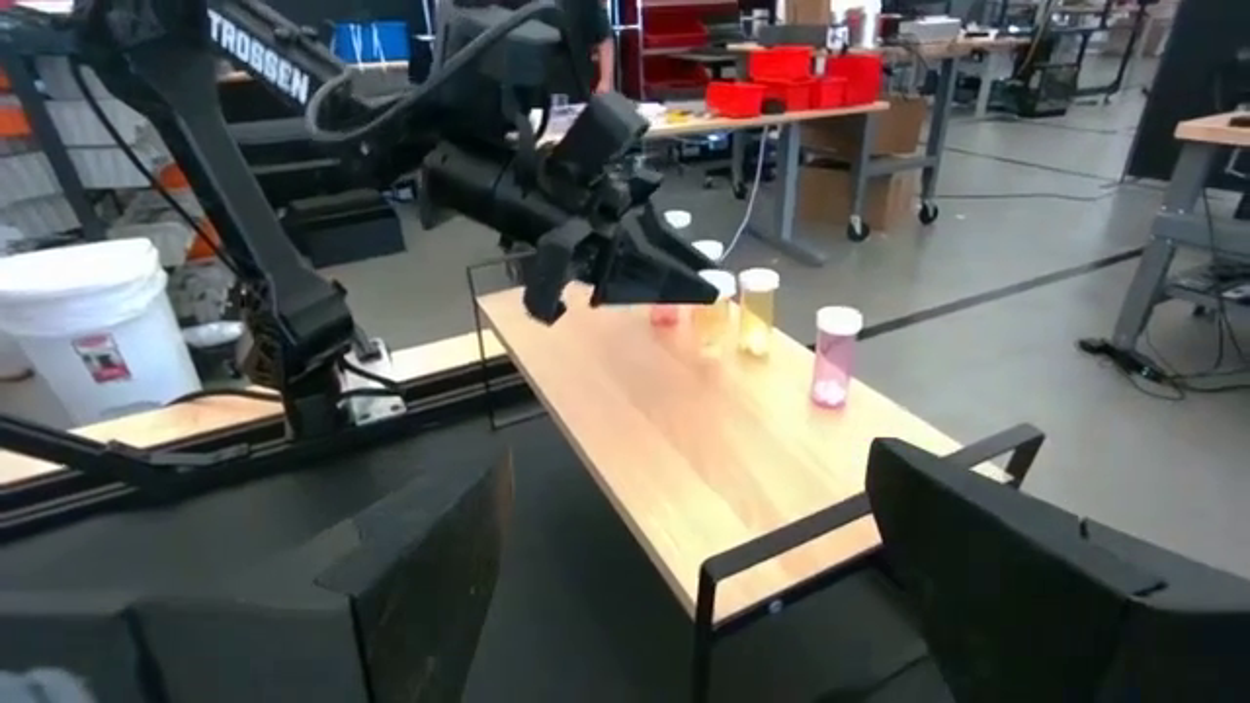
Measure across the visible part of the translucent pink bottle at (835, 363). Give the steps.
True size ≈ 6.6 cm
Endpoints: (832, 407), (840, 308)
Apparent size = sqrt((840 - 832)^2 + (407 - 308)^2) = 99 px
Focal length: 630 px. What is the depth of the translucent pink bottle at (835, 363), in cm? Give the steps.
Depth = focal length * true size / apparent size = 630 * 6.6 / 99 = 42.0 cm
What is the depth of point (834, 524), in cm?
27.3
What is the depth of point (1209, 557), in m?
1.538
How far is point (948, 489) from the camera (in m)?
0.083
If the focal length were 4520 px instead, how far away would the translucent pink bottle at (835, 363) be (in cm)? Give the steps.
Depth = focal length * true size / apparent size = 4520 * 6.6 / 99 = 301.3 cm
